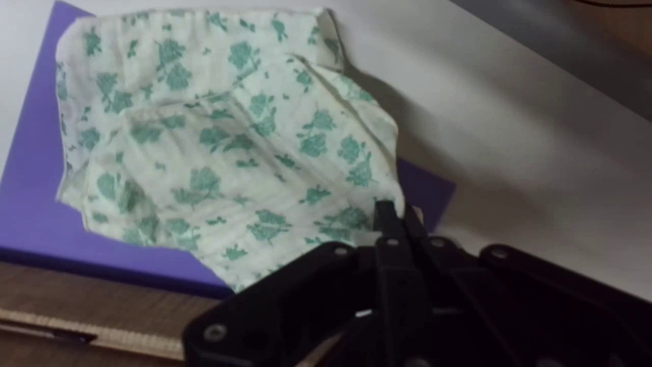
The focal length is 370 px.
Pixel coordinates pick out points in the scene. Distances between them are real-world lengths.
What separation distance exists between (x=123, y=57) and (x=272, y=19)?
0.286 ft

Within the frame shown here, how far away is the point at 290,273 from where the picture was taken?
4.27 inches

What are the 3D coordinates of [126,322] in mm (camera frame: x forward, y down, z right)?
(202, 75, -109)

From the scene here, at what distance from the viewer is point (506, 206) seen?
23.3 centimetres

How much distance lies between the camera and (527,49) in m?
0.215

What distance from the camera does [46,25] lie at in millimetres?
216

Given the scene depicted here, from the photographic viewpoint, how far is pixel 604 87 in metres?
0.219

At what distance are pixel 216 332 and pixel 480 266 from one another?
0.075 meters

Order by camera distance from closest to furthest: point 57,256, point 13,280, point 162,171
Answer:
point 162,171 → point 13,280 → point 57,256

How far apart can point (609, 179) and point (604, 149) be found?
0.064 ft

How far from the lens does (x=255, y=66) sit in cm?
20.3

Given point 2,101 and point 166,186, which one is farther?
point 2,101

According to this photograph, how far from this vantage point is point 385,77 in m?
0.219

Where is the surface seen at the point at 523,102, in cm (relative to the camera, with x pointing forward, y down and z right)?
(22.1, -4.9, 11.6)

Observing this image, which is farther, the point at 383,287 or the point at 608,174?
the point at 608,174

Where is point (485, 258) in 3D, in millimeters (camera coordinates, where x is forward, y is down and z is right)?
(119, 23, 50)

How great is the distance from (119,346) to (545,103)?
276 mm

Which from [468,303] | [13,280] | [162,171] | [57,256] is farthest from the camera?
[57,256]

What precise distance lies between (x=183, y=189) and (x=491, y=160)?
0.179m

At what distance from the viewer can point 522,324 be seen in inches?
3.20

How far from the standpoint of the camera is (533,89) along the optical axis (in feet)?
0.720

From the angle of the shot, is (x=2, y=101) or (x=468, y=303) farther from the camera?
(x=2, y=101)
